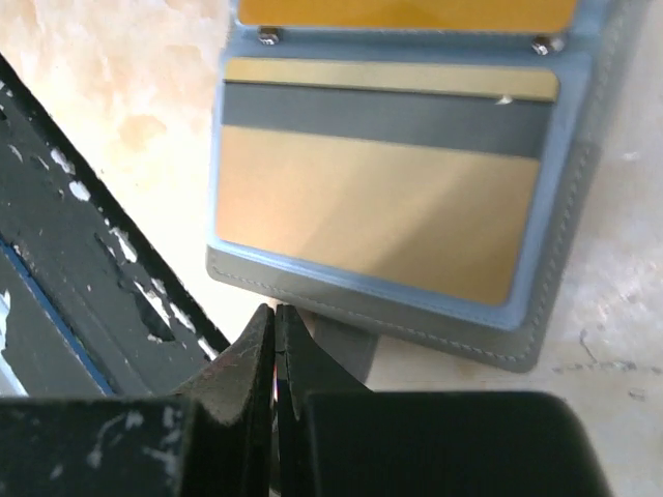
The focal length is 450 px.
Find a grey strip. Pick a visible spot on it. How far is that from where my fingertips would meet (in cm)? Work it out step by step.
Where the fingertips would meet: pixel (278, 313), depth ≈ 14.9 cm
Grey strip: pixel (447, 121), depth ≈ 10.8 cm
Forward = object depth - fingertip depth = 10.8 - 14.9 = -4.1 cm
Right of the fingertips ≈ 4.2 cm
Down from the fingertips ≈ -5.2 cm
Distance = sqrt(forward^2 + right^2 + down^2) = sqrt((-4.1)^2 + 4.2^2 + (-5.2)^2) = 7.8 cm
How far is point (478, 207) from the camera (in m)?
0.11
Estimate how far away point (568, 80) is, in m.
0.10
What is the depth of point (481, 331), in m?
0.12
